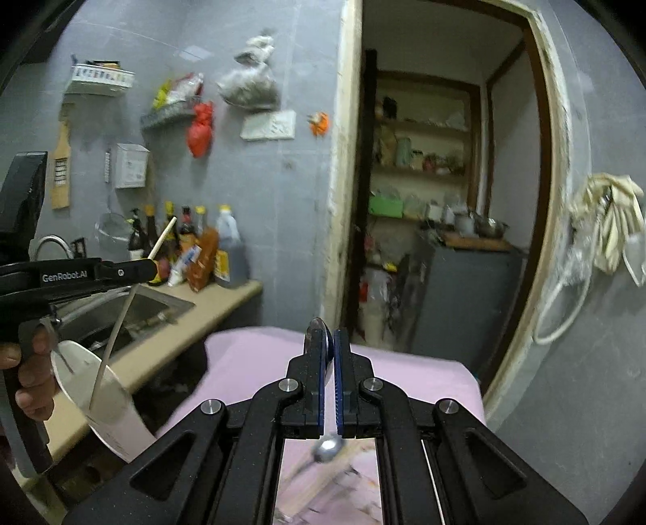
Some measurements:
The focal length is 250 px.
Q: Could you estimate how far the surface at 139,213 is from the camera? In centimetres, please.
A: 68.9 cm
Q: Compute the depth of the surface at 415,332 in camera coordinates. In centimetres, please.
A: 114.0 cm
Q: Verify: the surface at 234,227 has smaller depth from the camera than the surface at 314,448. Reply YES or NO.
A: NO
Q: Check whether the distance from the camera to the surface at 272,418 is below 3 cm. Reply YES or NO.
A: NO
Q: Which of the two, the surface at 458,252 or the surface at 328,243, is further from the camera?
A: The surface at 458,252
